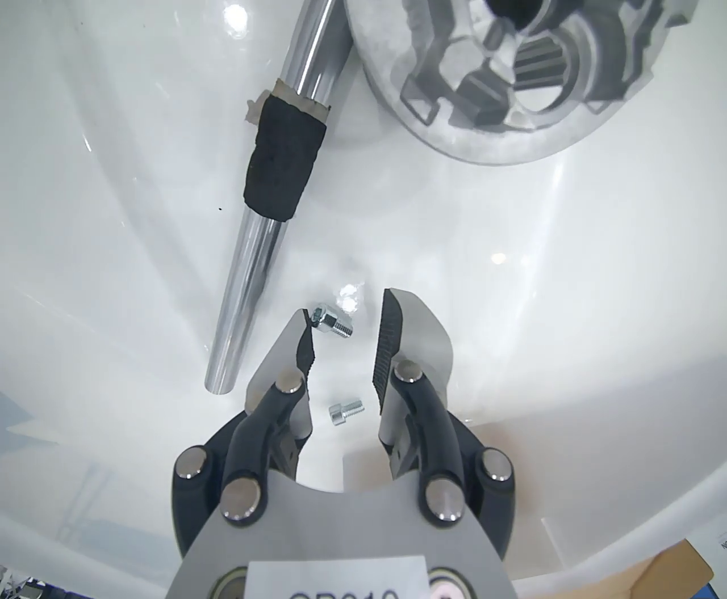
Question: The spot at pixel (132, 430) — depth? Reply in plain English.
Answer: It's about 19.5 cm away.

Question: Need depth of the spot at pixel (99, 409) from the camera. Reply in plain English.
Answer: It's 18.2 cm away.

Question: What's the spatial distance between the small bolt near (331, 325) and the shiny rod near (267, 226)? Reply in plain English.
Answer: The distance is about 6.1 cm.

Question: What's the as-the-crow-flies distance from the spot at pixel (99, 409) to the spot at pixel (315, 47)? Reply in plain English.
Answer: About 24.8 cm.

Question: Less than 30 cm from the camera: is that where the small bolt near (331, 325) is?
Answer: Yep

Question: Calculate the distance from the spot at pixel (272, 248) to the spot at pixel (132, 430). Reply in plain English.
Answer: Roughly 19.1 cm in a straight line.

